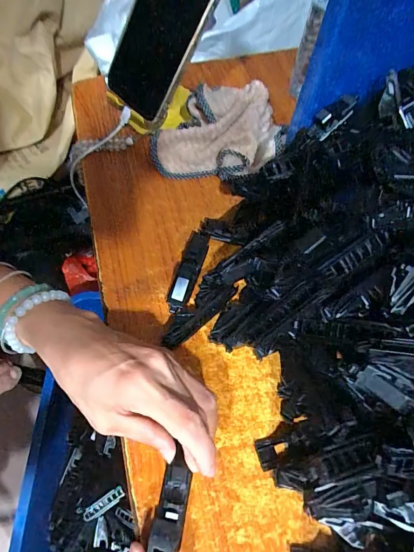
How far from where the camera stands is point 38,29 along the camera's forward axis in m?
0.635

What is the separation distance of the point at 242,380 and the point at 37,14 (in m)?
0.773

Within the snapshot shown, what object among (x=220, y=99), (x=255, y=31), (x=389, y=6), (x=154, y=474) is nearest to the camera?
(x=154, y=474)

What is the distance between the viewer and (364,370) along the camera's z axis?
0.696 ft

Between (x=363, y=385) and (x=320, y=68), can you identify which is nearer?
(x=363, y=385)

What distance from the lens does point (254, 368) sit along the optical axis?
28.4 cm

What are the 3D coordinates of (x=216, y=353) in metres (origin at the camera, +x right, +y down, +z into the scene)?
(0.007, 0.064, 0.286)

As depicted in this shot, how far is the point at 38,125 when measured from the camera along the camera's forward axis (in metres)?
0.745

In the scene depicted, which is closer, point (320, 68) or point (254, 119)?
point (320, 68)

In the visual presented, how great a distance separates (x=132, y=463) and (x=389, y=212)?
0.845ft

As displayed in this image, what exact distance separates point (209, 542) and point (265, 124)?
379mm

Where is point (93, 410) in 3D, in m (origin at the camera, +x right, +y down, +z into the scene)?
(-0.073, 0.086, 0.217)

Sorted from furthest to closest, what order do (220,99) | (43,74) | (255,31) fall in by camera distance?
(43,74)
(255,31)
(220,99)

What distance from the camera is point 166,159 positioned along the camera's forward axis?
36.9 centimetres

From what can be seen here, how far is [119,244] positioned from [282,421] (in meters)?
0.209

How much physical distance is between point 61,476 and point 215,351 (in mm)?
472

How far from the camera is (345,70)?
303 millimetres

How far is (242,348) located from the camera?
0.287 metres

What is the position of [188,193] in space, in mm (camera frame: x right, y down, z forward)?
(-20, -87, 362)

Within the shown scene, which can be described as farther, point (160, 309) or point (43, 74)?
point (43, 74)

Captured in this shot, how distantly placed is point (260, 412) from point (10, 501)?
0.729m

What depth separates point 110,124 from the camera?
38.7 cm

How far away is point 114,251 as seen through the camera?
1.061 feet
